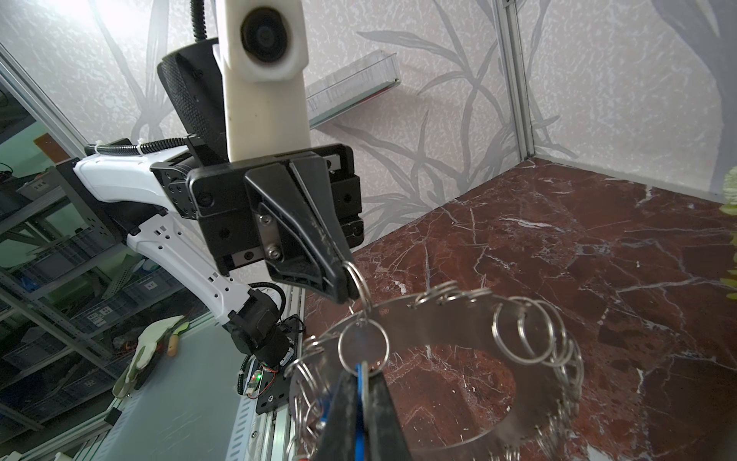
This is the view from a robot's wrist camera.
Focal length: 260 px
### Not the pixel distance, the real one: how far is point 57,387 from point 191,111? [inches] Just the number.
138.1

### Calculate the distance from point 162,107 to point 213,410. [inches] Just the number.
24.7

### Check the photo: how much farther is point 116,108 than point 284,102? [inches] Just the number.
17.7

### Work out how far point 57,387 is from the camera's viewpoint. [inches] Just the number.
88.5

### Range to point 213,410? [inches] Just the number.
19.9

